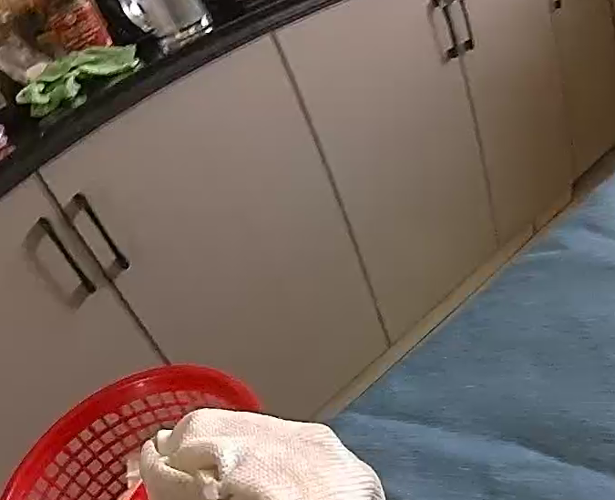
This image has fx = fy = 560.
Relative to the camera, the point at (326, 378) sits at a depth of 1.05 m.
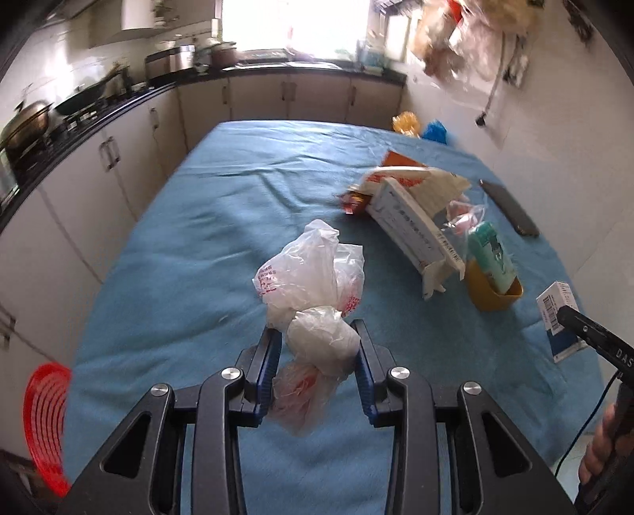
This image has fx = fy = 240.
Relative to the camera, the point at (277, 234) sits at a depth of 0.26 m.
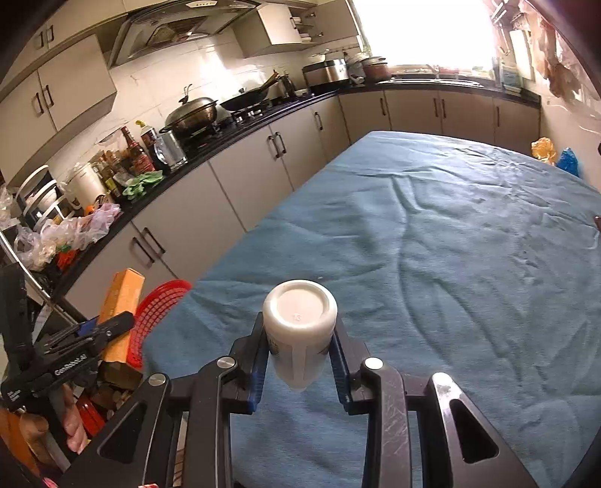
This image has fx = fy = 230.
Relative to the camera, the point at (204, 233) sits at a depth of 0.90 m.
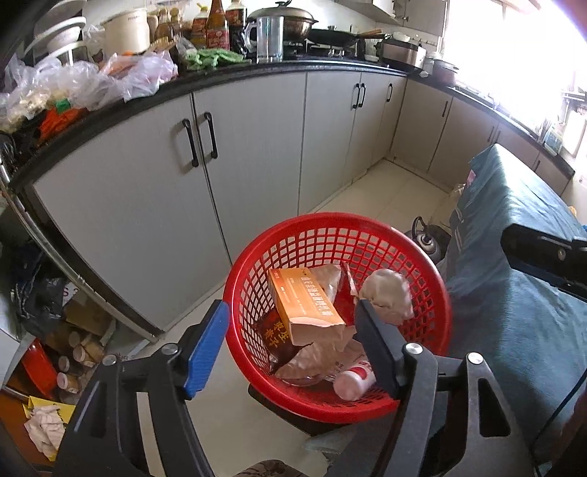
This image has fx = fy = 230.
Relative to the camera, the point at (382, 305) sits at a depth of 0.20 m.
